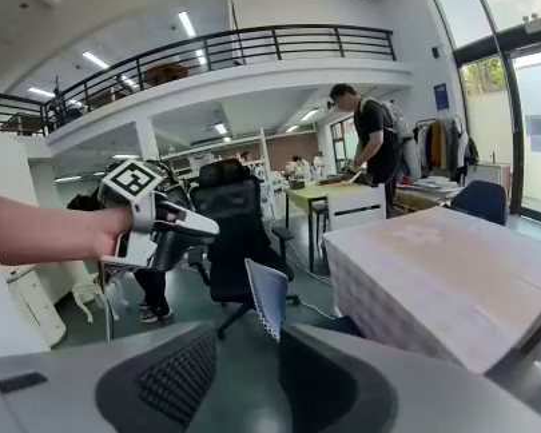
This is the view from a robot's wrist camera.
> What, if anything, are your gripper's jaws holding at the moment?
They seem to be holding a piece of light blue cloth.
> Say which is nearer to the lens: the person at (368, 135) or point (335, 265).
Point (335, 265).
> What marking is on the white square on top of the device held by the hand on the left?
A black-and-white square marker pattern
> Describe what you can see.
A large, bright workshop-like room with a curved railed balcony, a black office chair, a table draped in a pale cloth, a person standing in dark clothes, and an arm reaching in from the left with a hand-held device.
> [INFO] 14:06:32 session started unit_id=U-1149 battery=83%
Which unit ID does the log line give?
U-1149
